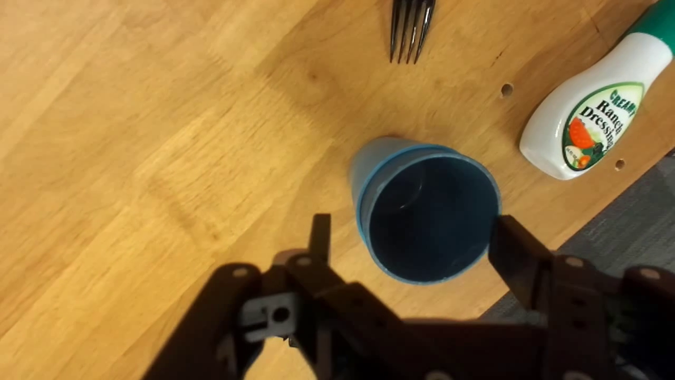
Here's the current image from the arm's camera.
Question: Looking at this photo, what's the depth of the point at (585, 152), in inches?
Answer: 11.1 inches.

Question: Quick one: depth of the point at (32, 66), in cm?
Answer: The depth is 24.6 centimeters.

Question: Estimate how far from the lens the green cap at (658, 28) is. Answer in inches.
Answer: That's 10.8 inches.

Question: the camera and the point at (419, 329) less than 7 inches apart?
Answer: Yes.

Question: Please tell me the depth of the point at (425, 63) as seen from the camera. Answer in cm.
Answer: Approximately 28.6 centimeters.

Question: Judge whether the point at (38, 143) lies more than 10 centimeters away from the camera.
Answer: Yes.

